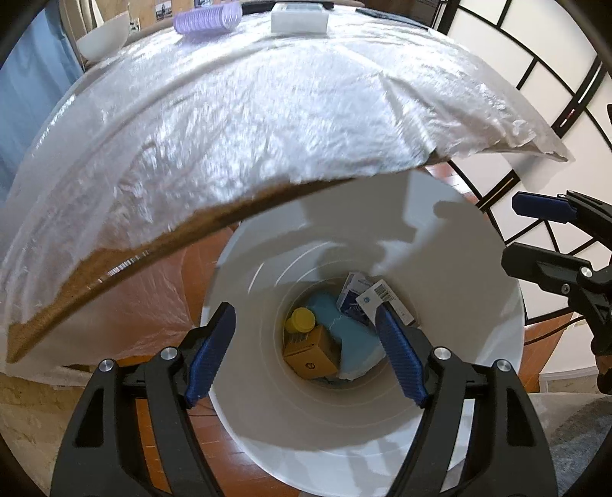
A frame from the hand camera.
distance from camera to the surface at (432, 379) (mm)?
around 61 mm
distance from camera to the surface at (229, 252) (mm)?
around 154 mm
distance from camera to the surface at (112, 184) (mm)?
around 74 mm
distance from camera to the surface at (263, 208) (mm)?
around 78 mm
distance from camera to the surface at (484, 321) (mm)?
around 182 mm
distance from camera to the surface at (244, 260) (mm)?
around 176 mm
